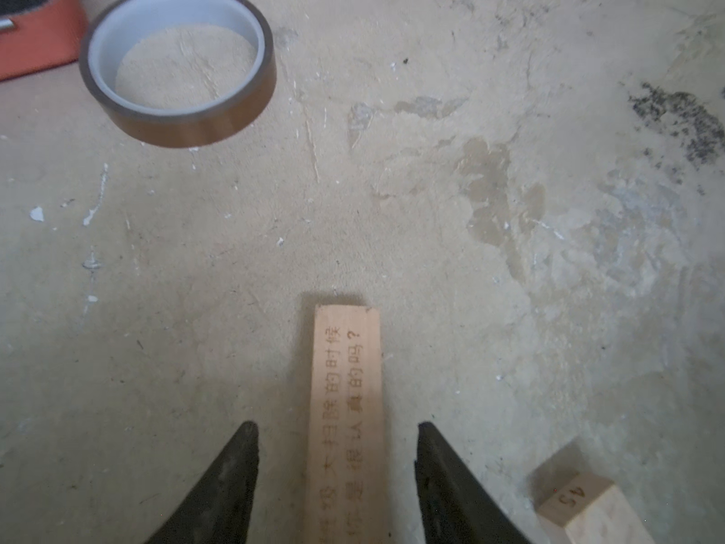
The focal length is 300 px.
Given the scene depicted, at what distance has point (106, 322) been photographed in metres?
0.113

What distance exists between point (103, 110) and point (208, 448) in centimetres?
15.9

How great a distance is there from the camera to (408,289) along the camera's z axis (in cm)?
13.6

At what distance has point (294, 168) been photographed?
14.7 cm

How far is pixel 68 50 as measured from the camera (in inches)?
5.52

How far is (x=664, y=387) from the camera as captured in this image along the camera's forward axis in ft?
0.454

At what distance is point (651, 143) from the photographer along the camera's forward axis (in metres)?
0.184

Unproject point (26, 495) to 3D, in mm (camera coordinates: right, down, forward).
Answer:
(-113, 70, 94)

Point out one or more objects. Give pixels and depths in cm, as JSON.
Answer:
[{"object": "engraved tan plank", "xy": [344, 400], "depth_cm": 10.5}]

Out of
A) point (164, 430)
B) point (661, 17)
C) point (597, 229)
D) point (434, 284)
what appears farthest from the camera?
point (661, 17)

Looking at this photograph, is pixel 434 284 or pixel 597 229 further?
pixel 597 229

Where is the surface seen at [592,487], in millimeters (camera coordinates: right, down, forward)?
(78, 69, 112)

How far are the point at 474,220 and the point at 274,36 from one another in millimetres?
151

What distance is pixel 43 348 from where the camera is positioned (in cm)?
10.7

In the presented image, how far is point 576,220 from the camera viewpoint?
160 mm

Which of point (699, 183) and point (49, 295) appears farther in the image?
point (699, 183)

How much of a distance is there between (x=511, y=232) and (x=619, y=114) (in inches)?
4.26

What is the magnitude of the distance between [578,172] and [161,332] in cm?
21.3
